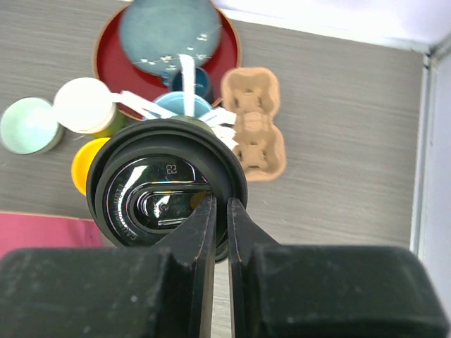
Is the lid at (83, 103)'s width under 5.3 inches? yes
